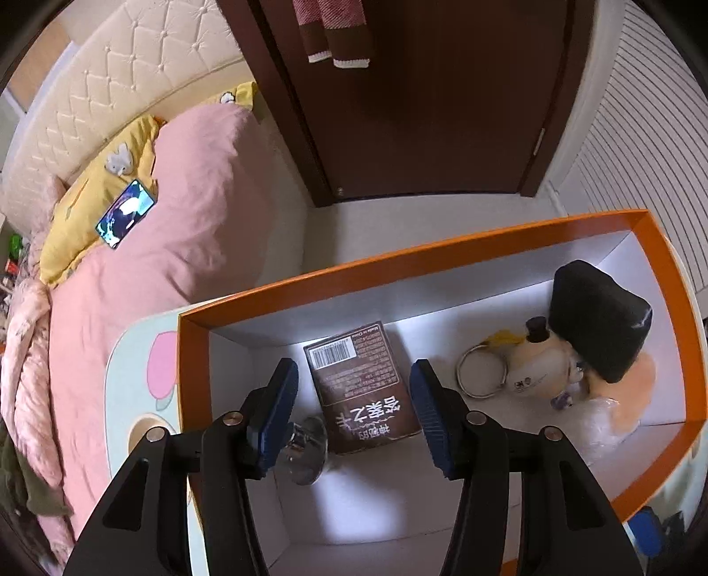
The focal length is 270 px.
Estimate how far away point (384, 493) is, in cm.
10.9
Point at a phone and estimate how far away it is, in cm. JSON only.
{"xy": [133, 203], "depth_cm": 37.5}
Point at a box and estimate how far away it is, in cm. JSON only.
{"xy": [438, 298], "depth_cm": 12.2}
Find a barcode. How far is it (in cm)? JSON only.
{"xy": [340, 351], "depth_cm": 12.3}
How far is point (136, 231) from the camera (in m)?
0.387
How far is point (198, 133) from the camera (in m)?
0.409
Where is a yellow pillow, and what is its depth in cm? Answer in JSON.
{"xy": [242, 95], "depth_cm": 45.2}
